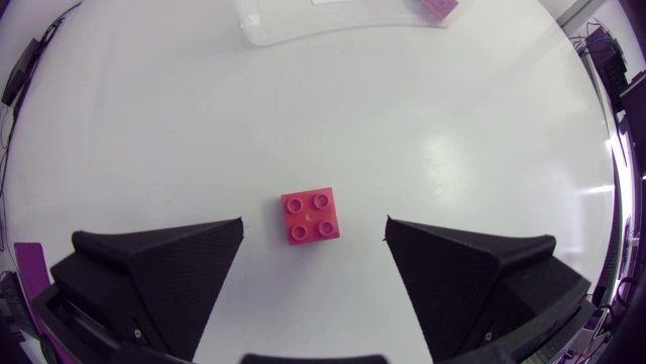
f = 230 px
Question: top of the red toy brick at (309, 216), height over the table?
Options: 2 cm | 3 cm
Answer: 2 cm

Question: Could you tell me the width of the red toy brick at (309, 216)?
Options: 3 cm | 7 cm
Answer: 3 cm

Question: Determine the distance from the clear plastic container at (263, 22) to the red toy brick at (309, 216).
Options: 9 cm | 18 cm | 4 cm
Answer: 18 cm

